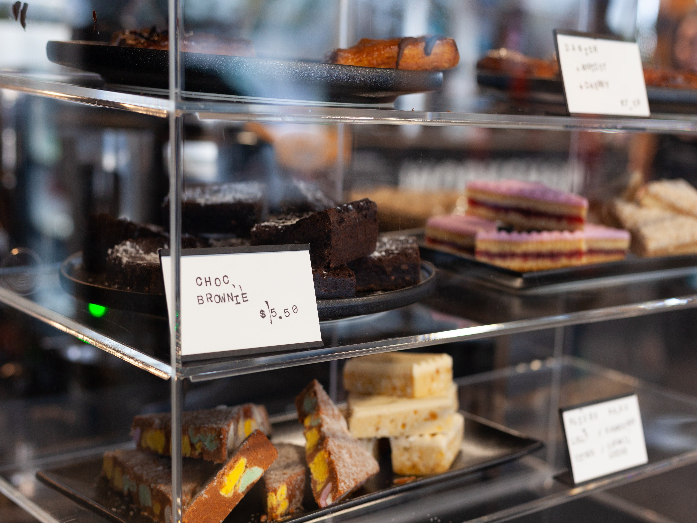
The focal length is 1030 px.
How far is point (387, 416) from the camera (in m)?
0.796
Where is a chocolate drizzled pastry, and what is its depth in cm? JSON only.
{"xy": [188, 42], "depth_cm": 66.8}
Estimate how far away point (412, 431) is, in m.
0.800
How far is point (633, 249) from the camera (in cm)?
98.4
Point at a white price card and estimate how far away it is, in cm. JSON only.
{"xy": [245, 300], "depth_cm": 60.9}
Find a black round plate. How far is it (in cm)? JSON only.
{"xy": [244, 74], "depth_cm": 63.8}
